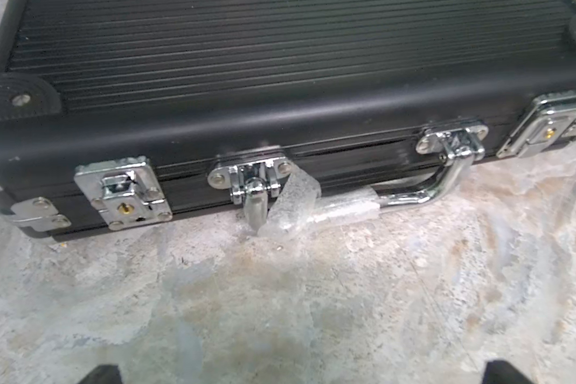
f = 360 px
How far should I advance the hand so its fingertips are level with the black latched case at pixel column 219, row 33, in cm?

11.4

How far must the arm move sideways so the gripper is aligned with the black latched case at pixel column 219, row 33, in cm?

left 3.8

